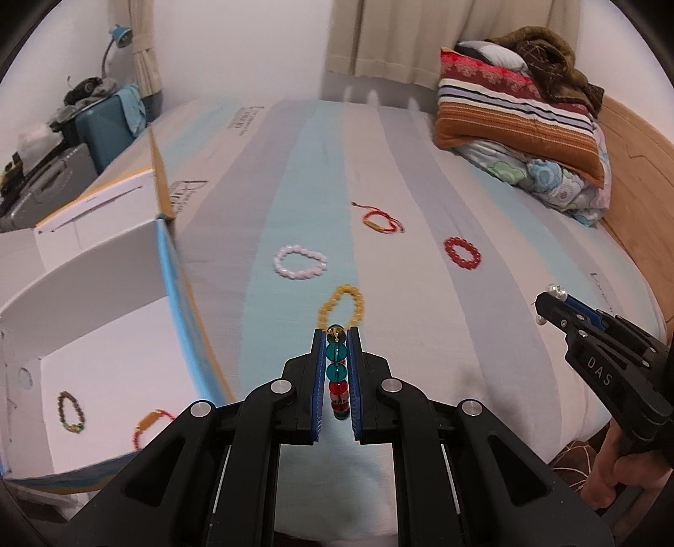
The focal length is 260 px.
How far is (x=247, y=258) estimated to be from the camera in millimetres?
365

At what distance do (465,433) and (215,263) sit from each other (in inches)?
14.69

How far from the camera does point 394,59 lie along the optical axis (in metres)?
0.76

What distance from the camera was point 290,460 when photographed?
204mm

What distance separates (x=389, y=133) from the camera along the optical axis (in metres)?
0.81

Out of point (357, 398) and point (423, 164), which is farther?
point (423, 164)

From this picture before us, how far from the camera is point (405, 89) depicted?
95.0 centimetres

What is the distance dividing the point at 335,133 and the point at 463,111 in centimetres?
44.4

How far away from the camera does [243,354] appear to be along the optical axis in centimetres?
27.1

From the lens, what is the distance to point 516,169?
2.255ft

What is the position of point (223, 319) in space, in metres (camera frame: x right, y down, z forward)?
(-0.138, 0.053, 0.296)

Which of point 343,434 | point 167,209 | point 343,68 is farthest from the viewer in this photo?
point 343,68

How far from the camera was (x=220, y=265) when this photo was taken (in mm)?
351

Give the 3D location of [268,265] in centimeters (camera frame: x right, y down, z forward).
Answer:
(-9.4, -1.7, 36.0)

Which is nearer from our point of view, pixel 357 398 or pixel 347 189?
pixel 357 398

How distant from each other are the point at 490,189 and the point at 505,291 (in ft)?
1.49

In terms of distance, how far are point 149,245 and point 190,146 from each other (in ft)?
2.02
